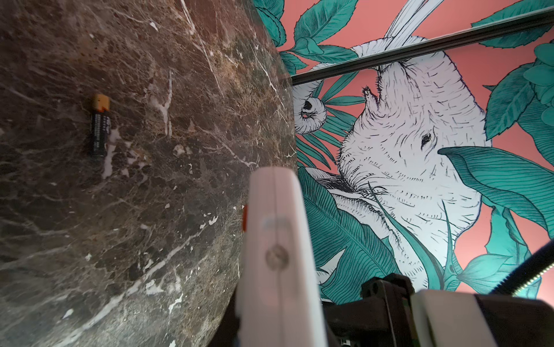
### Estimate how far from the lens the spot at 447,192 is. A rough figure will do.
Roughly 27 inches.

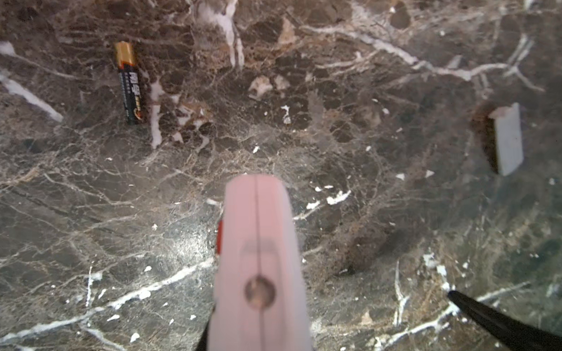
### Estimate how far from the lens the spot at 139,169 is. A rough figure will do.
Roughly 6 inches.

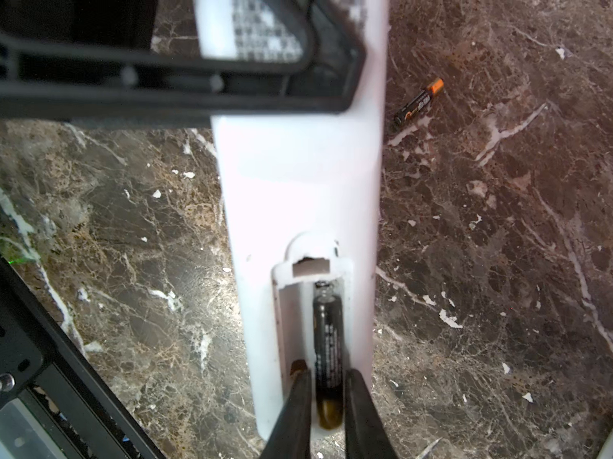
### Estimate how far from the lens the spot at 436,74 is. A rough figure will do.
Roughly 8 inches.

